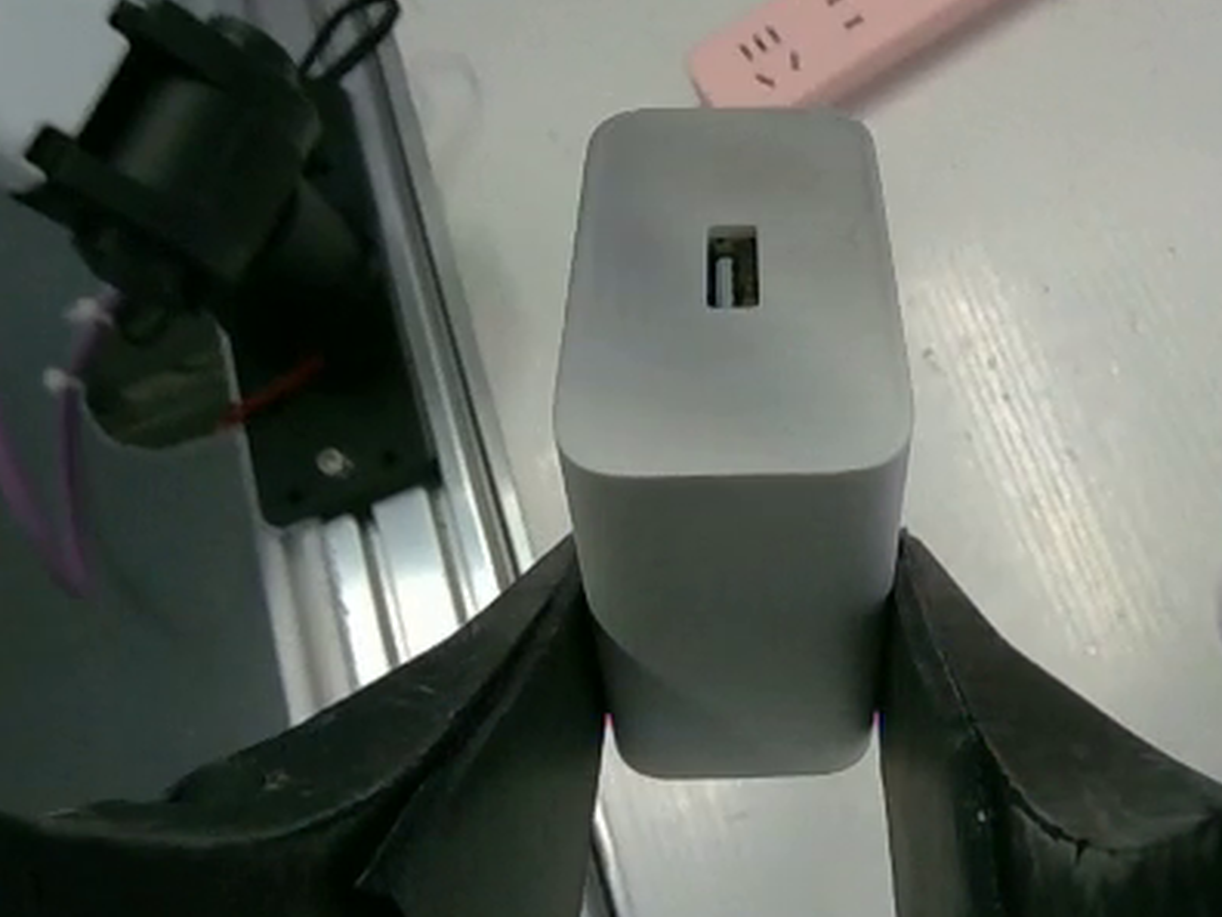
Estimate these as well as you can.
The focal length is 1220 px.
Q: In the real world, how wide is the white adapter at (x=732, y=372)? Report lengths in millimetres. Leave out the unit.
A: 29
Q: Could you tell me how long the white adapter at (x=732, y=372) is in the real world? Report lengths in millimetres. Leave out the unit.
A: 74
Q: The white adapter at (x=732, y=372) — depth? Report lengths in millimetres. Leave out the unit.
A: 107
